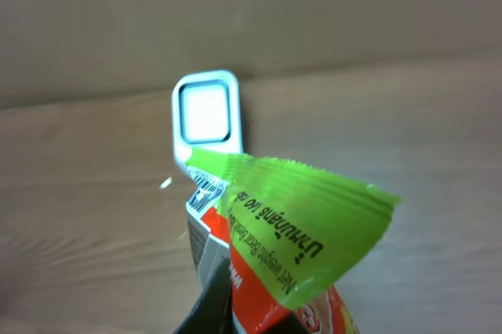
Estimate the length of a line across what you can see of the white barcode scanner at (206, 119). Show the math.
Actual size ~ 9.1 cm
Edges: (173, 122), (240, 117)
Size in pixels = sqrt((240 - 173)**2 + (122 - 117)**2) = 67 px
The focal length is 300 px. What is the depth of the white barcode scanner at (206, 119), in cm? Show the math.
Depth = focal length * actual size / size in pixels = 300 * 9.1 / 67 = 40.7 cm
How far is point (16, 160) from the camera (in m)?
0.561
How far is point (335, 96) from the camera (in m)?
0.432
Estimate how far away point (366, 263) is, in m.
0.353
